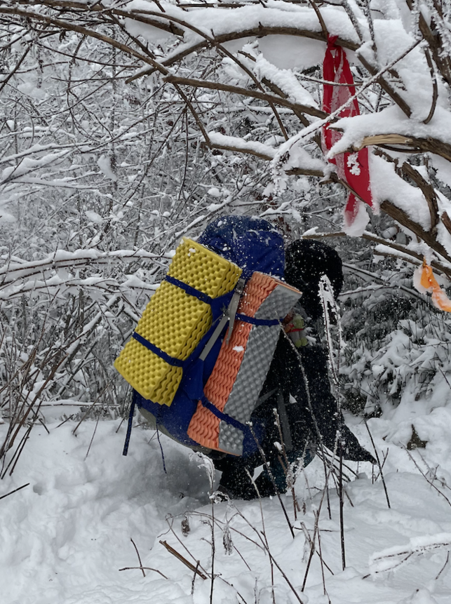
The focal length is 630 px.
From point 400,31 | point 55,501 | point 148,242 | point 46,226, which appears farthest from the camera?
point 46,226

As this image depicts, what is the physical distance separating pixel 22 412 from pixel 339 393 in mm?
1391

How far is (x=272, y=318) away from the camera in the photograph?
2588 mm

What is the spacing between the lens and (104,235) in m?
4.43

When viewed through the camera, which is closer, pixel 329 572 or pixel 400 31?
pixel 400 31

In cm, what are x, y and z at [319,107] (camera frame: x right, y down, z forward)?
(24, -49, 157)

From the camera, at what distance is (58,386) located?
142 inches

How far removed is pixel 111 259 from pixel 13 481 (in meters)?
1.19

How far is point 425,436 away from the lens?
378 centimetres

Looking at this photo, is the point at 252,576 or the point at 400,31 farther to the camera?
the point at 252,576

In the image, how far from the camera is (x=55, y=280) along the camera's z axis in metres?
3.07

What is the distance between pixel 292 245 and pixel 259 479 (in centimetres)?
109

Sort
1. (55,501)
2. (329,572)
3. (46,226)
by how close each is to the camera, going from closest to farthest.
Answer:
(329,572) < (55,501) < (46,226)

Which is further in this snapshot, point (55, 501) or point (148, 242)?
point (148, 242)

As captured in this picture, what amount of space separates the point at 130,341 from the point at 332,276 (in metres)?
1.00

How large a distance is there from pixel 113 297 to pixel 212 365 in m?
0.92

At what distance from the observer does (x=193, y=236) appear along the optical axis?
4.82m

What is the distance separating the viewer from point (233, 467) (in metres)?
2.92

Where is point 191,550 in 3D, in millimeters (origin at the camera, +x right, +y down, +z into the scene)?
(-127, 922, 2410)

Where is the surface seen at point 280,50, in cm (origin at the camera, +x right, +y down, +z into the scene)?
(14, -62, 152)

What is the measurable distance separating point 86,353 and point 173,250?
1099mm

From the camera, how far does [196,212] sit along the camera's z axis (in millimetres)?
4743

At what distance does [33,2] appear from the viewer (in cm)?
149
